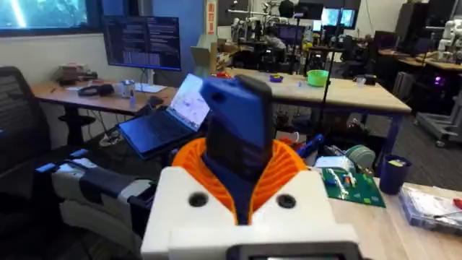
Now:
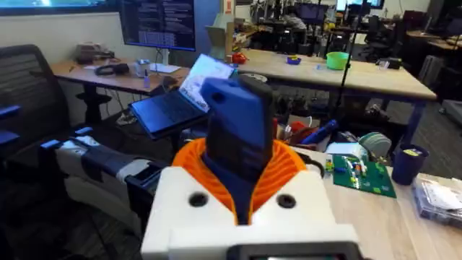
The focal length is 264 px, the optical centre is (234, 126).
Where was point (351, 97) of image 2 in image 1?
[333, 112]
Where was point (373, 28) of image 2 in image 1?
[348, 47]
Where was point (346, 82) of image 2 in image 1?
[327, 98]
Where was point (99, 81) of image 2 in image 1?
[82, 102]
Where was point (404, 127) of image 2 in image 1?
[384, 139]
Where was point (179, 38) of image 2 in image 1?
[164, 58]
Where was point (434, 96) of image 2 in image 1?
[409, 109]
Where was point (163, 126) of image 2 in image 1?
[153, 145]
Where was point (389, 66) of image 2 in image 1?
[366, 82]
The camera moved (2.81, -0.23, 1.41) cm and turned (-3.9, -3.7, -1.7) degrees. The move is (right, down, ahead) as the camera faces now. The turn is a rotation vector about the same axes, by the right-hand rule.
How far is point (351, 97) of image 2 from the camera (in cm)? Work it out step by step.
In image 1: (333, 112)
Lens distortion: small
Without the rotation = (333, 112) rotated by (3.9, 3.7, 1.7) degrees = (354, 97)
Parallax in x = 354 − 351 = 3 px, too small to triangulate
Depth ≈ 251.2 cm
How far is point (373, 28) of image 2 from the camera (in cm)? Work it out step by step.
In image 1: (348, 47)
Lens distortion: small
Without the rotation = (348, 47) rotated by (3.9, 3.7, 1.7) degrees = (375, 28)
Parallax in x = 375 − 373 = 2 px, too small to triangulate
Depth ≈ 547.5 cm
